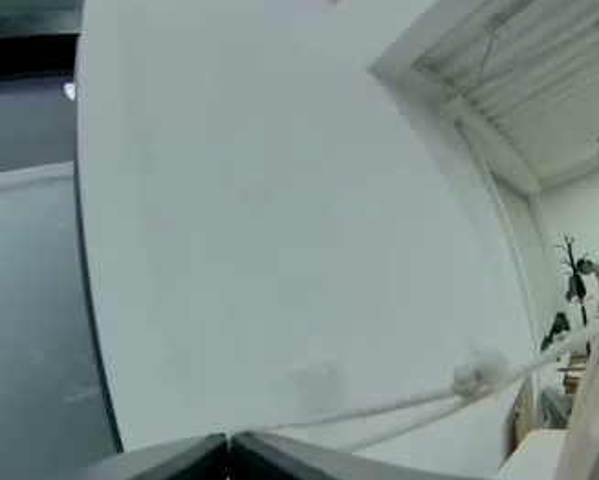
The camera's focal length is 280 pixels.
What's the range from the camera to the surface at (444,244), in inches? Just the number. 40.7
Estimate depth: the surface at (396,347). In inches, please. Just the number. 26.3
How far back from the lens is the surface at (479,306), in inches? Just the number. 42.7
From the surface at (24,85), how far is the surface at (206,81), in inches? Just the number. 31.1
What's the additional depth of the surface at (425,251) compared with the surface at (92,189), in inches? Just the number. 21.4
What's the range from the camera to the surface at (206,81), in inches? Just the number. 24.9
